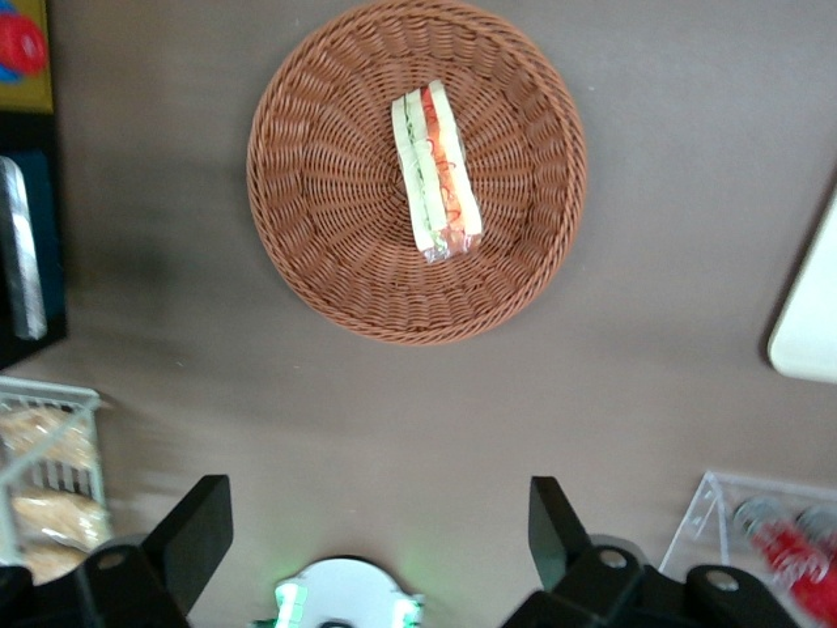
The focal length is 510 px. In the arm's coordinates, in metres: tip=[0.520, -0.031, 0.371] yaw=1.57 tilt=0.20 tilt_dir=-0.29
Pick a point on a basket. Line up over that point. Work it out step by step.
Basket: pixel (321, 249)
Where the gripper would land: (429, 241)
Gap right in the picture: about -0.108 m
Gap up in the picture: about -0.005 m
Picture right, in the arm's axes = (cos(yaw), sin(yaw)) = (cos(1.57), sin(1.57)) = (0.001, 1.000)
Picture up, in the arm's axes = (-sin(yaw), cos(yaw)) = (-1.000, 0.001)
Move = gap right * picture right + gap up * picture up = -0.108 * (0.001, 1.000) + (-0.005) * (-1.000, 0.001) = (0.005, -0.108) m
Target = tip + move = (0.520, -0.031) + (0.005, -0.108) = (0.525, -0.139) m
Distance to move = sqrt(0.005^2 + (-0.108)^2) = 0.108 m
Lined up before the move (within 0.02 m)? 0.108 >= 0.02, so no
